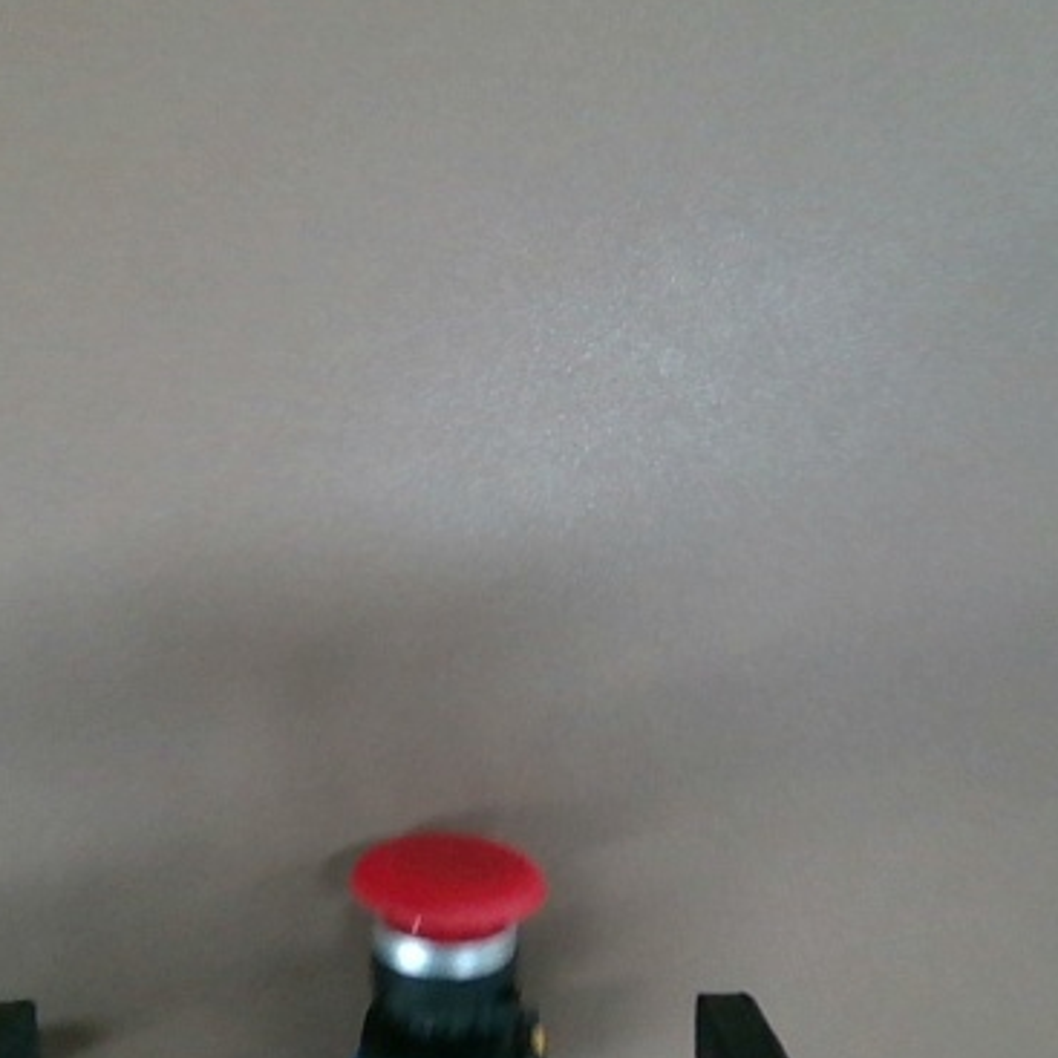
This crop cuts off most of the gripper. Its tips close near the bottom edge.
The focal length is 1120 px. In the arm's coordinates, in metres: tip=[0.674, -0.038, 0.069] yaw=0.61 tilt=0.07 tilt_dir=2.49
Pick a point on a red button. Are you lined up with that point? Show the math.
Red button: pixel (442, 1024)
Spot straight below the gripper: (392, 893)
Gap right in the picture ≈ 0.009 m
Gap up in the picture ≈ -0.029 m
Picture right, in the arm's axes = (cos(yaw), sin(yaw)) = (cos(0.61), sin(0.61)) = (0.820, 0.573)
Picture up, in the arm's axes = (-sin(yaw), cos(yaw)) = (-0.573, 0.820)
Move = gap right * picture right + gap up * picture up = 0.009 * (0.820, 0.573) + (-0.029) * (-0.573, 0.820) = (0.024, -0.019) m
Target = tip + move = (0.674, -0.038) + (0.024, -0.019) = (0.698, -0.057) m
Distance to move = sqrt(0.024^2 + (-0.019)^2) = 0.031 m
Lined up (within 0.02 m)? 0.031 >= 0.02, so no
